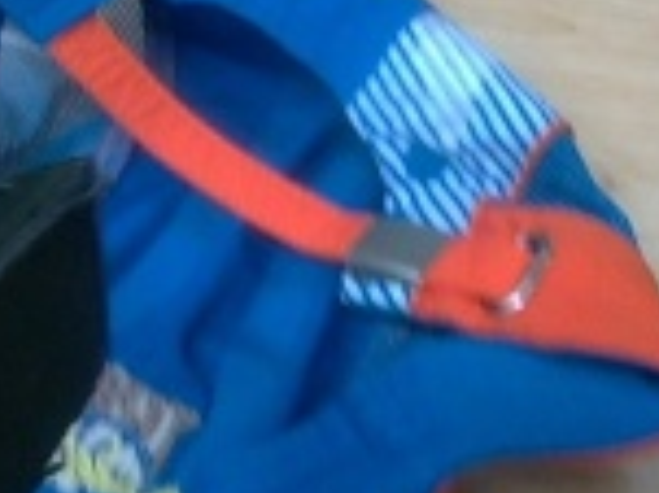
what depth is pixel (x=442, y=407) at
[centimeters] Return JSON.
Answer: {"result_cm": 17.4}
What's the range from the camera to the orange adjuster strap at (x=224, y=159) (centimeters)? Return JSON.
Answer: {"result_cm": 22.3}
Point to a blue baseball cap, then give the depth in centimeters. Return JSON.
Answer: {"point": [181, 368], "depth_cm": 21.4}
